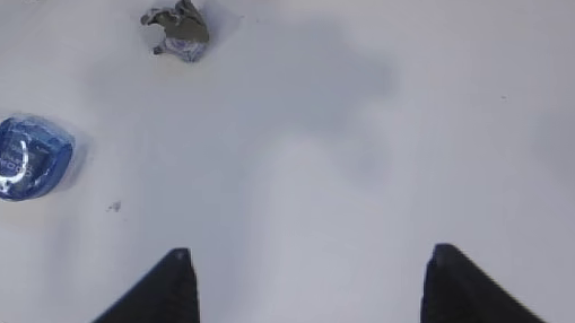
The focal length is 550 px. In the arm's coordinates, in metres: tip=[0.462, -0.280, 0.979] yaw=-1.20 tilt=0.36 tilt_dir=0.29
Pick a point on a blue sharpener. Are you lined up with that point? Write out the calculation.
Blue sharpener: pixel (23, 157)
Going straight down, the gripper lands at: (289, 169)
Offset right in the image ≈ -0.136 m
Offset up in the image ≈ 0.008 m
Image right, in the arm's axes = (cos(yaw), sin(yaw)) = (cos(-1.20), sin(-1.20)) = (0.362, -0.932)
Image up, in the arm's axes = (-sin(yaw), cos(yaw)) = (0.932, 0.362)
Move = offset right * image right + offset up * image up = -0.136 * (0.362, -0.932) + 0.008 * (0.932, 0.362) = (-0.042, 0.130) m
New position = tip + move = (0.462, -0.280) + (-0.042, 0.130) = (0.420, -0.150) m
Length of the move = sqrt((-0.042)^2 + 0.130^2) = 0.137 m
Lined up (within 0.02 m)? 0.137 >= 0.02, so no
